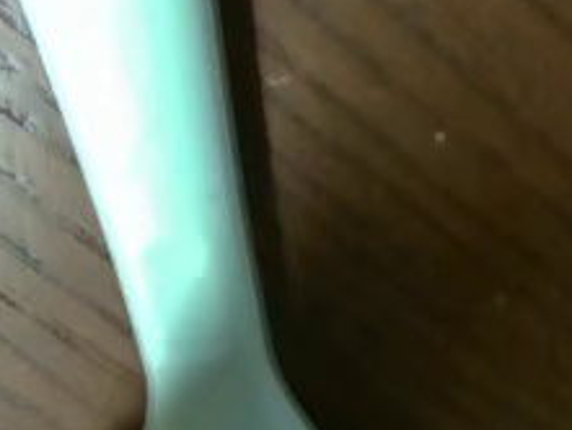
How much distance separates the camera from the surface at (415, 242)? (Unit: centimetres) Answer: 8.3
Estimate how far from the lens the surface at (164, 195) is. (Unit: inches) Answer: 3.0
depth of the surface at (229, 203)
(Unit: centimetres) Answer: 7.8
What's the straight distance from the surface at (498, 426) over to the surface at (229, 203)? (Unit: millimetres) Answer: 39
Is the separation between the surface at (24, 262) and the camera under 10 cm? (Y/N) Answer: Y
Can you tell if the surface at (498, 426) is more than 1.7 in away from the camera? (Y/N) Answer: Y
